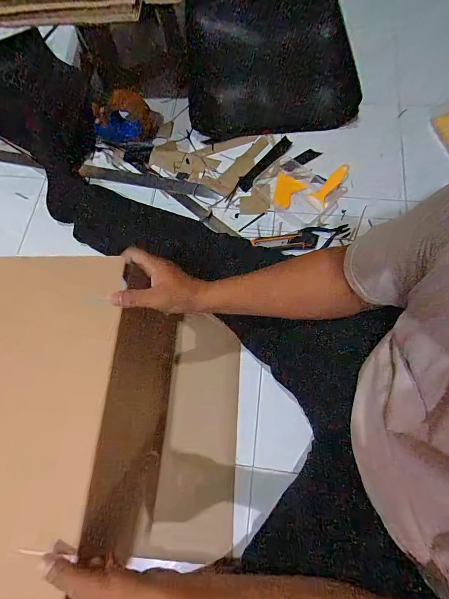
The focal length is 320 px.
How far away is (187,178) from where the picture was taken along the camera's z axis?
784 millimetres

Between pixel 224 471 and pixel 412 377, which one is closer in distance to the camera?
pixel 412 377

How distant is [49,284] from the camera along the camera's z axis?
1.740 ft

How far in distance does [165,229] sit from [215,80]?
0.415m

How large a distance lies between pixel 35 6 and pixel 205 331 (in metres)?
0.630

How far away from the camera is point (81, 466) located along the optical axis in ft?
1.705

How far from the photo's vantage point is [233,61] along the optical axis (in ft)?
2.330

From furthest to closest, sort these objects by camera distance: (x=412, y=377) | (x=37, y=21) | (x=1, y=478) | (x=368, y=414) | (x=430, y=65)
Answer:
(x=430, y=65)
(x=37, y=21)
(x=1, y=478)
(x=368, y=414)
(x=412, y=377)

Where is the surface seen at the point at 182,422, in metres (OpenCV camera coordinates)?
(-0.080, 0.234, 0.607)

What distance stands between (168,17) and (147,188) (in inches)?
12.81

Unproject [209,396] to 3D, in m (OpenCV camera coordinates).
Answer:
(-0.029, 0.191, 0.632)

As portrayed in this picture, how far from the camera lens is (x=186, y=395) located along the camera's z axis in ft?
2.053

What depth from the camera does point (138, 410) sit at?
23.43 inches

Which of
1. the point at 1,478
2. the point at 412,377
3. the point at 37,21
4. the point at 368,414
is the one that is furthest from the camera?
the point at 37,21

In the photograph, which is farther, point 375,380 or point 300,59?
point 300,59

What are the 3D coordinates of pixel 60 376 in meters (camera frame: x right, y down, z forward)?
(-0.282, 0.133, 0.551)

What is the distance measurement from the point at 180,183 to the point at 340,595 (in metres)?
0.771

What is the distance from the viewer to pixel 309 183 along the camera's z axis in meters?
0.750

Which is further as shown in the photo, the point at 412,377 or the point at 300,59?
the point at 300,59

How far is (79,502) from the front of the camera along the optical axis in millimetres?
488

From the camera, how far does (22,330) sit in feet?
1.734

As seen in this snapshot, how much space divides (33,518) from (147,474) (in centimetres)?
17.7

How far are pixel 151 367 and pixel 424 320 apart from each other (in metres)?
0.465
